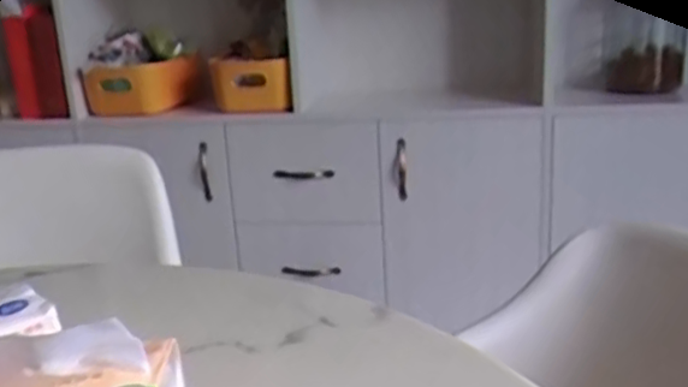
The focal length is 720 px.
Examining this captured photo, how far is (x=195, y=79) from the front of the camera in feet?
6.344

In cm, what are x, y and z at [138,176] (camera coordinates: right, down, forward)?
(-35.9, -3.1, 125.2)

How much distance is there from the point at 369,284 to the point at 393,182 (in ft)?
0.899

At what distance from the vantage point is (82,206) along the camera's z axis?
1.149 metres

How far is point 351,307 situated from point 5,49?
1.360m

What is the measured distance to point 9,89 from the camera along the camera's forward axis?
5.810 ft

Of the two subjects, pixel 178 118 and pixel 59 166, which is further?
pixel 178 118

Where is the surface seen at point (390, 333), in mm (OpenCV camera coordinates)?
(48, 147, 749)

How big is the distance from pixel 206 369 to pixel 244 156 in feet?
3.494

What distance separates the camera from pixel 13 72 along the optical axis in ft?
5.670

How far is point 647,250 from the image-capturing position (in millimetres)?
959

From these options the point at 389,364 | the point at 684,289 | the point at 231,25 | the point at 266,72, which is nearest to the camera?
the point at 389,364

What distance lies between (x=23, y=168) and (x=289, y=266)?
2.441 ft

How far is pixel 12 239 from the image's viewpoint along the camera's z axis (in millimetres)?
1180

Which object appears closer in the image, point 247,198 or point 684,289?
point 684,289

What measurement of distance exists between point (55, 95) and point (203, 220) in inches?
18.43

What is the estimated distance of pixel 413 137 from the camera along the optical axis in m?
1.657

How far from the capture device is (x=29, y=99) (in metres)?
1.745

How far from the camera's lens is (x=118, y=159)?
1209 millimetres

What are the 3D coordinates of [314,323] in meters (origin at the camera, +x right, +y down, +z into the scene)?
(-0.032, 0.141, 0.775)

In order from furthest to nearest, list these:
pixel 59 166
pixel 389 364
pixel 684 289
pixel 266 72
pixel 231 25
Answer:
pixel 231 25 > pixel 266 72 > pixel 59 166 > pixel 684 289 > pixel 389 364

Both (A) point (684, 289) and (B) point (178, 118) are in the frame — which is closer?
(A) point (684, 289)

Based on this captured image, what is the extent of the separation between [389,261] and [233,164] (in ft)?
1.443
